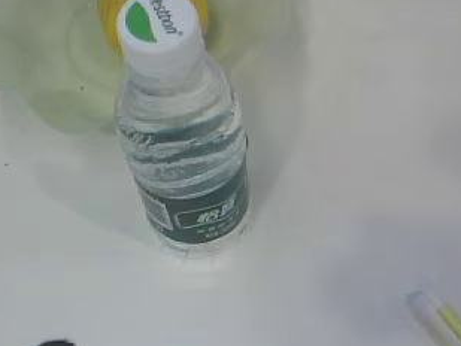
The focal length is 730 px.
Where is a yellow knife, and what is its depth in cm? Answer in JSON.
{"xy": [442, 321], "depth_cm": 39.7}
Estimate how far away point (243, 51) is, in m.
0.460
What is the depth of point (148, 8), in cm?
28.3
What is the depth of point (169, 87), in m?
0.296
